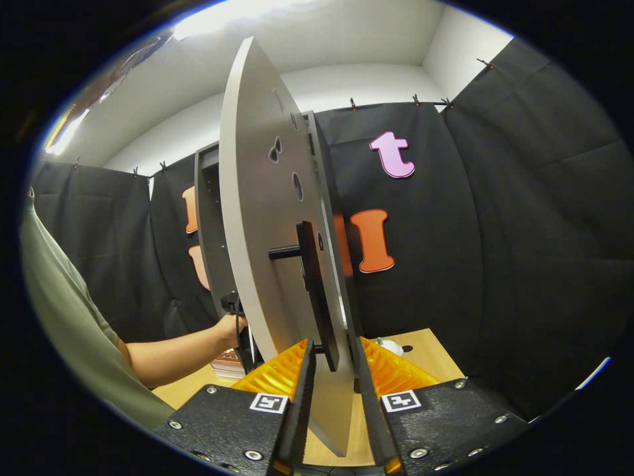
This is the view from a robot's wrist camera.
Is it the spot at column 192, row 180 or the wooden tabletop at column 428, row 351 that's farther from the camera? the spot at column 192, row 180
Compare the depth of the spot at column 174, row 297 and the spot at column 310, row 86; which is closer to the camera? the spot at column 174, row 297
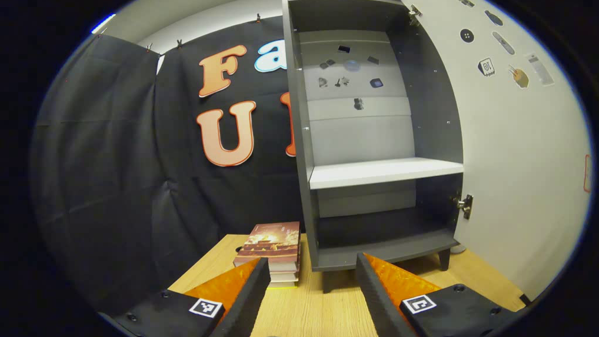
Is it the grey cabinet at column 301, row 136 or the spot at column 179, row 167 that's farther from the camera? the spot at column 179, row 167
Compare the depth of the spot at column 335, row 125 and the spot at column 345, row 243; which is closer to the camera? the spot at column 345, row 243
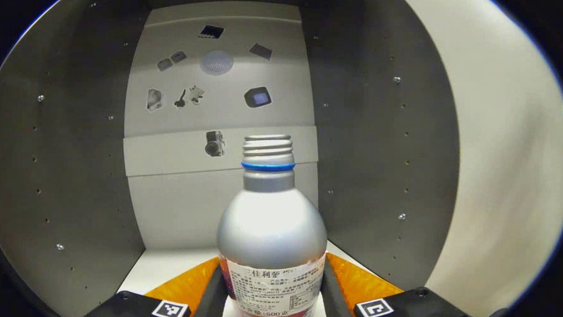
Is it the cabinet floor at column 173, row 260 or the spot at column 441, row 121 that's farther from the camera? the cabinet floor at column 173, row 260
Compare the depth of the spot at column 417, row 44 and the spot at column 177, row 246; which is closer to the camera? the spot at column 417, row 44
